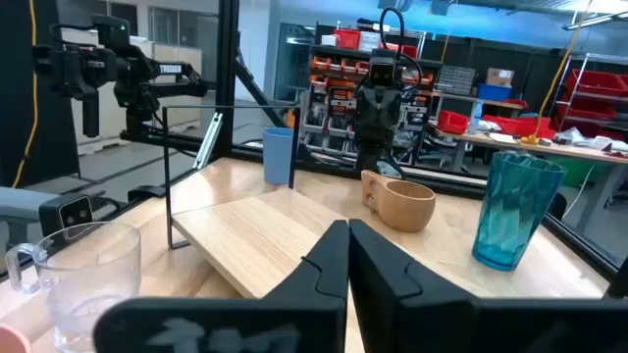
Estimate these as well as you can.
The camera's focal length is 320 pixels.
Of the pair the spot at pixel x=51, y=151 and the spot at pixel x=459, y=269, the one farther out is the spot at pixel x=51, y=151.
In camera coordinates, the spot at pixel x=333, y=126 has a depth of 2.33 metres.
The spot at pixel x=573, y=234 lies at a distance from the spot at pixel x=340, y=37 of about 2.07 metres.
